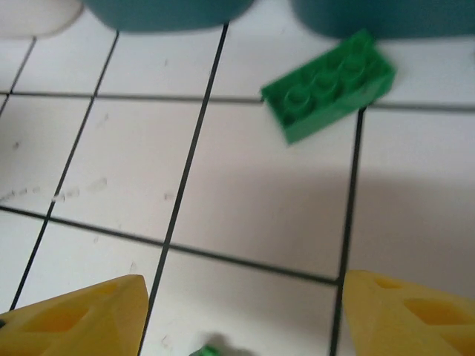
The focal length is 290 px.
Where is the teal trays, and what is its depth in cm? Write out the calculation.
Position in the image: (163, 15)
Opposite edges: (96, 16), (237, 16)
Span in the image = 237 − 96 = 141 px
Actual span ≈ 10.8 cm
Distance = focal length × actual span ÷ span in the image = 290 × 10.8 ÷ 141 = 22.2 cm
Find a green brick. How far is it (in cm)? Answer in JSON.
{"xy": [329, 85], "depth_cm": 15.6}
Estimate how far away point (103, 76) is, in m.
0.238
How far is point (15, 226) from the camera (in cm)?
21.4
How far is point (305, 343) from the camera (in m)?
0.139
